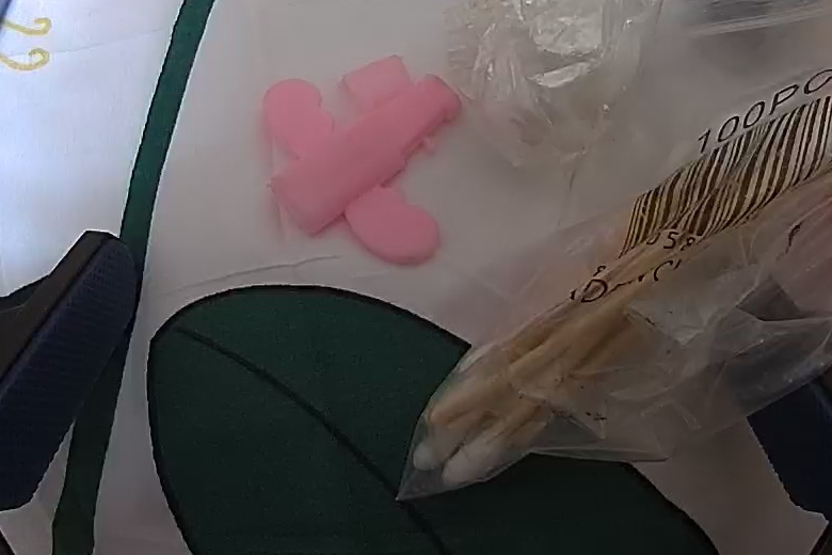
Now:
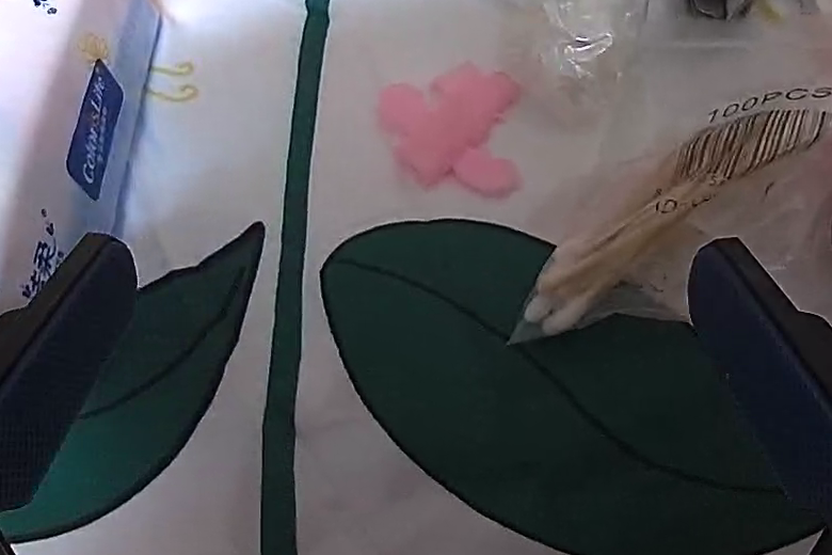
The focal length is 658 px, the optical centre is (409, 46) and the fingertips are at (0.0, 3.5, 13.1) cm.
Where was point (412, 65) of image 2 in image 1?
[318, 52]
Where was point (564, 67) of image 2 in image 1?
[523, 92]
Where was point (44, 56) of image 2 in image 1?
out of view
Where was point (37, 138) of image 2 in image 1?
out of view
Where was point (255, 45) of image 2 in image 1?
[127, 1]
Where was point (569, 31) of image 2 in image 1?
[537, 38]
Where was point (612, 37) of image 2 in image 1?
[601, 55]
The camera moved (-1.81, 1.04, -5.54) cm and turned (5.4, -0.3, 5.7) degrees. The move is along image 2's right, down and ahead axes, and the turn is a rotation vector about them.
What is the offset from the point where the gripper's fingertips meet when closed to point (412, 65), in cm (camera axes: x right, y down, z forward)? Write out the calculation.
In image 1: (318, 52)
Lens distortion: small
Corrected for the turn = (318, 52) rotated by (-5.4, 0.3, -5.7) degrees = (325, 123)
Parallax in x = 325 - 412 = -87 px
Pixels from centre = 325 - 409 = -84 px
Depth = (focal length · move right - pixels from centre · move ahead) / parallax = (658 · (-1.81) - (-84) · (-5.54)) / (-87) = (-1190.98 - 465.36) / (-87) = -1656.34 / (-87) = 19.0 cm
Right of the camera = (x - centre x) · depth / focal length = (412 - 409) · 19.0 / 658 = 0.1 cm
Down from the camera = (y - centre y) · depth / focal length = (65 - 46) · 19.0 / 658 = 0.5 cm
Offset = (right, down, depth) - fingertips = (0.1, 0.5, 19.0) - (0.0, 3.5, 13.1) = (0.1, -3.0, 5.9) cm
Between the fingers? no
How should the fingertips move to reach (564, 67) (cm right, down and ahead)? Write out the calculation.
In image 1: (523, 92)
Lens distortion: small
Corrected for the turn = (523, 92) rotated by (-5.4, 0.3, -5.7) degrees = (535, 143)
Parallax in y = 143 - 67 = 76 px
Pixels from centre = 143 - 46 = 97 px
Depth = (focal length · move down - pixels from centre · move ahead) / parallax = (658 · 1.04 - 97 · (-5.54)) / 76 = (684.32 - (-537.38)) / 76 = 1221.7 / 76 = 16.1 cm
Right of the camera = (x - centre x) · depth / focal length = (564 - 409) · 16.1 / 658 = 3.8 cm
Down from the camera = (y - centre y) · depth / focal length = (67 - 46) · 16.1 / 658 = 0.5 cm
Offset = (right, down, depth) - fingertips = (3.8, 0.5, 16.1) - (0.0, 3.5, 13.1) = (3.8, -3.0, 3.0) cm
Between the fingers? no
